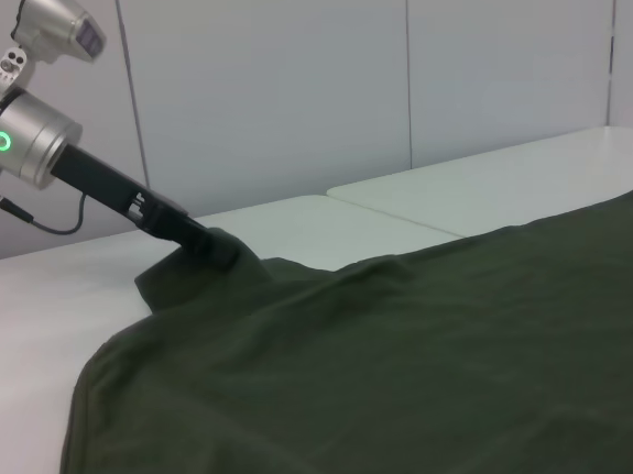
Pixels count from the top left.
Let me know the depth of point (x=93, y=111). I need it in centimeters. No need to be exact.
approx. 79 cm
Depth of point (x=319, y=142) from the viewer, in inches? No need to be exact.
approx. 37 in
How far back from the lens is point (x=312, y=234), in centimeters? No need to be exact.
approx. 71 cm
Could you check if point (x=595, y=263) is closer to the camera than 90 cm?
yes
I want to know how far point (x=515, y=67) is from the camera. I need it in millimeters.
approx. 1047 mm
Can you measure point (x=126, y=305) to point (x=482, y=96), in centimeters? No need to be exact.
approx. 69 cm
